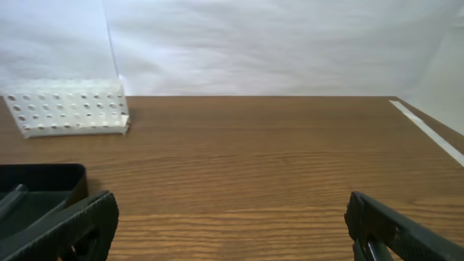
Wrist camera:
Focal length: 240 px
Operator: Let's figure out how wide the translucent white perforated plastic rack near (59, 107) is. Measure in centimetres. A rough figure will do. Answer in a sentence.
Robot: The translucent white perforated plastic rack near (59, 107) has a width of 10 centimetres.
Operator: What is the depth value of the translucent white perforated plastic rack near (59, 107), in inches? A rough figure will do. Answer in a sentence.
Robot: The translucent white perforated plastic rack near (59, 107) appears at a camera distance of 16 inches.
